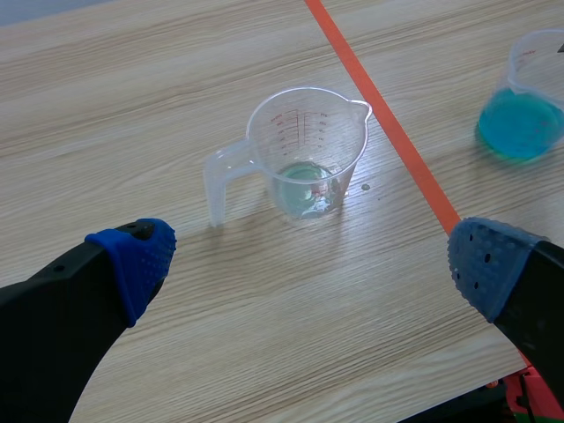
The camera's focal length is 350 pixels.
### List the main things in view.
Two clear cups, blue liquid, an orange-red strip, a table, gripper fingers

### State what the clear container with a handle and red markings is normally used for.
It is normally used for measuring and pouring liquids.

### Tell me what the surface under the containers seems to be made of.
It seems to be made of wood or a wood-look laminate.

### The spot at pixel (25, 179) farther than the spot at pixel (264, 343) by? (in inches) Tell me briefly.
3.0 inches more distance.

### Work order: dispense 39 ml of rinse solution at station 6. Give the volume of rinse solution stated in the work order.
The work order states 39 ml of rinse solution.

